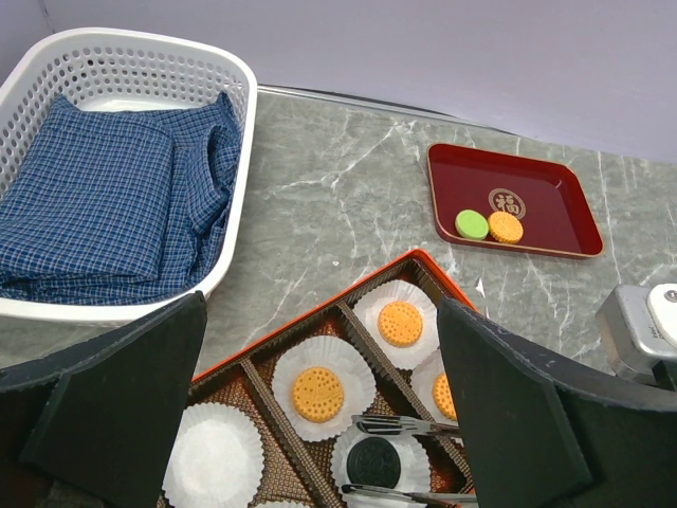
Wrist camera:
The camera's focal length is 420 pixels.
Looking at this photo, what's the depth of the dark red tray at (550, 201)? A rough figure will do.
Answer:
Approximately 23 inches.
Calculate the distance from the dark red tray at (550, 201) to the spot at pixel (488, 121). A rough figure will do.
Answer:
Approximately 7 inches.
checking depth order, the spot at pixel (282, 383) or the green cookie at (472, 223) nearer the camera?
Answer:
The spot at pixel (282, 383).
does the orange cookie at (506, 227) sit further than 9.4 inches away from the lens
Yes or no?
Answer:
Yes.
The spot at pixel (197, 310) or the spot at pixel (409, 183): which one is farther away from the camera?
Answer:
The spot at pixel (409, 183).
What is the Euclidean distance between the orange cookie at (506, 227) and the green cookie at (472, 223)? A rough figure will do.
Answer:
Approximately 2 inches.
